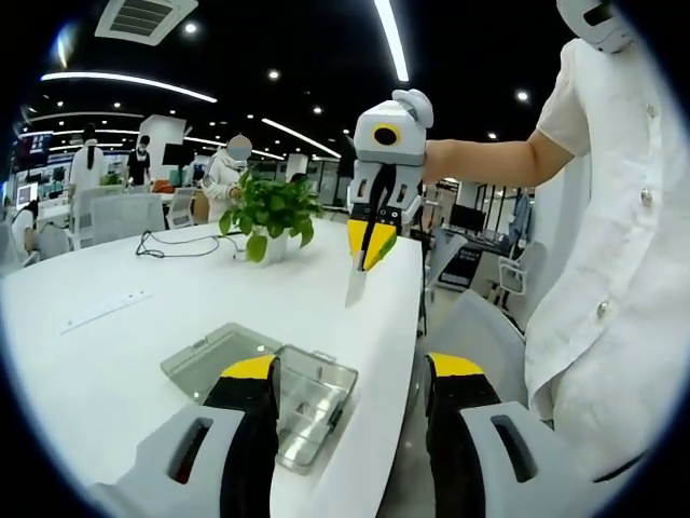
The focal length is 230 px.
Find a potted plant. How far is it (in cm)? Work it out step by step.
Pixel: (272, 210)
Endpoints: (254, 262), (283, 182)
Size in the image = sqrt((283 - 254)^2 + (262 - 182)^2) = 85 px
True size: about 26.0 cm
Depth = focal length * true size / size in the image = 230 * 26.0 / 85 = 70.4 cm
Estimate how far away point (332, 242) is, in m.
1.21
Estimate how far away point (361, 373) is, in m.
0.33
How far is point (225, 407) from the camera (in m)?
0.06
